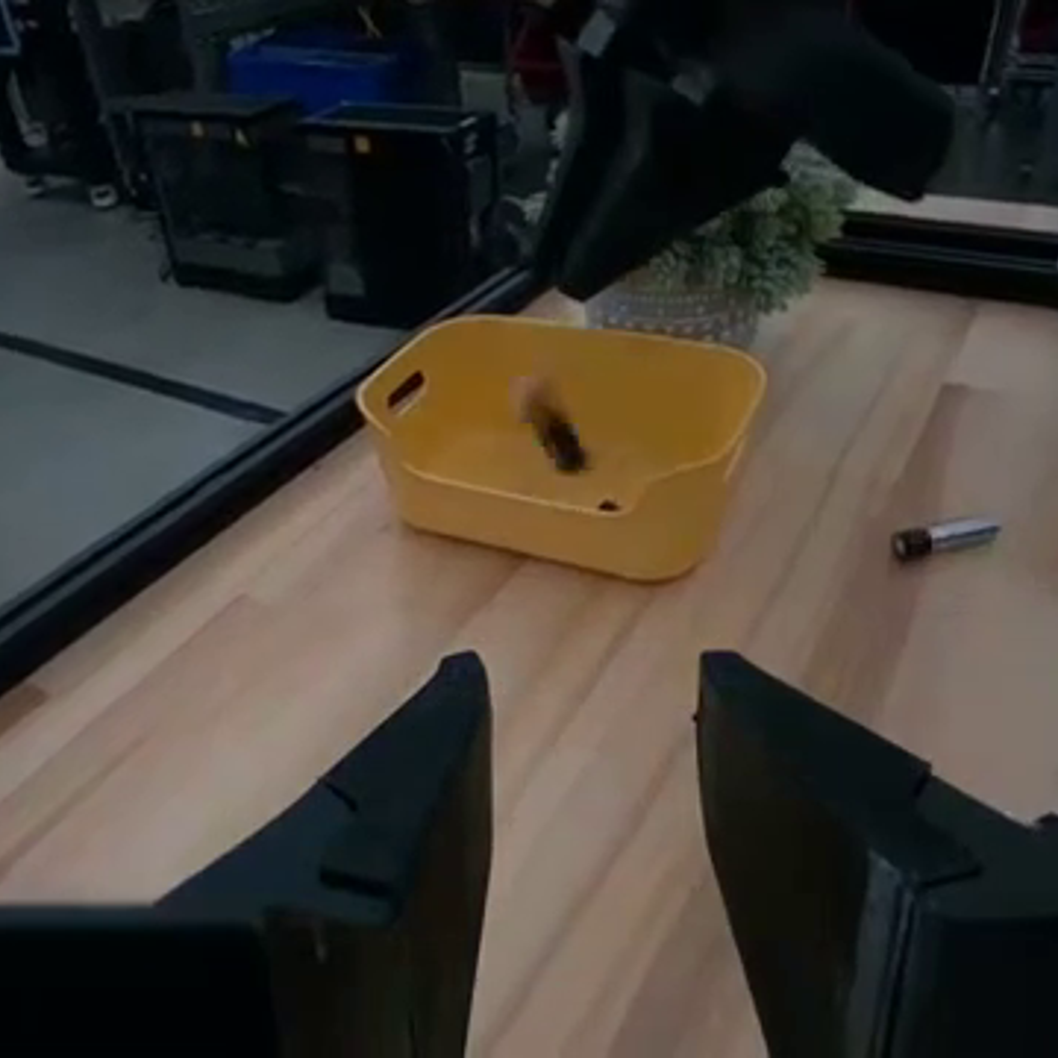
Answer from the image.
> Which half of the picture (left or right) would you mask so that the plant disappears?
right
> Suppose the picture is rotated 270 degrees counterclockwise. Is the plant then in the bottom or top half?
bottom
